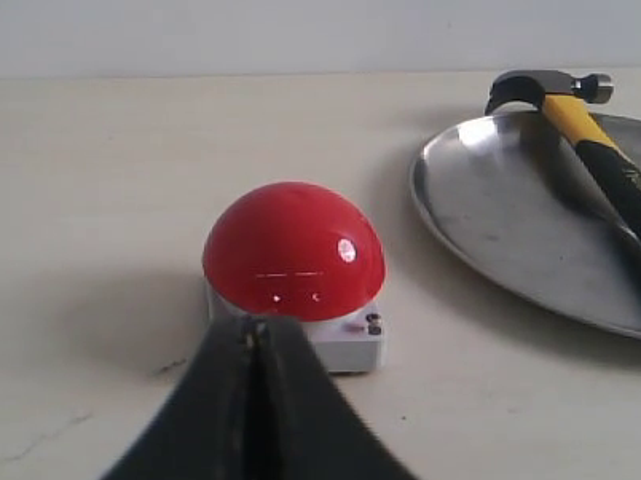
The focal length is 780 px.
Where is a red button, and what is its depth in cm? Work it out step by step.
Location: (294, 249)
Edge pixels: (213, 227), (375, 301)
Apparent span = sqrt((375 - 213)^2 + (301 - 227)^2) = 178 px
True span: about 8.2 cm
Distance from the camera = focal length * true span / apparent span = 780 * 8.2 / 178 = 35.9 cm
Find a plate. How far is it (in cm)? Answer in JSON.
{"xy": [506, 219], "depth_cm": 49.4}
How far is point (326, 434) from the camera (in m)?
0.083
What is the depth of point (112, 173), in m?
0.545
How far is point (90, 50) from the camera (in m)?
0.669
